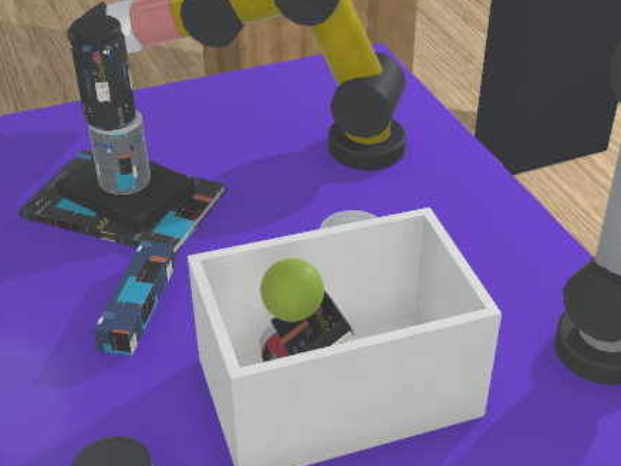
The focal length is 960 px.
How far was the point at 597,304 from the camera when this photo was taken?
1.116 metres

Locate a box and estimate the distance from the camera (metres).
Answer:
[135, 299], 1.247 metres

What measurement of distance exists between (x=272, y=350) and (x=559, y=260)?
46.7 cm

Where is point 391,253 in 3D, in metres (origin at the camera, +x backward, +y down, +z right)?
(-1.188, 0.026, 0.101)

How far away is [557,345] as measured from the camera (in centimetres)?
120.2

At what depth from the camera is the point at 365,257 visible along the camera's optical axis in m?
1.179

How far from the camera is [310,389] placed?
100.7 centimetres

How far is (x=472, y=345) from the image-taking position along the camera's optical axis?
3.436 ft

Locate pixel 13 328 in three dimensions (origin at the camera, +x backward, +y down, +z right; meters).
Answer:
(-1.261, 0.123, -0.378)

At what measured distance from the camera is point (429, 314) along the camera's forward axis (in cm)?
121.7

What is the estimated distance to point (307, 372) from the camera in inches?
38.94

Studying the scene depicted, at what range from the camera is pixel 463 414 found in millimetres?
1120
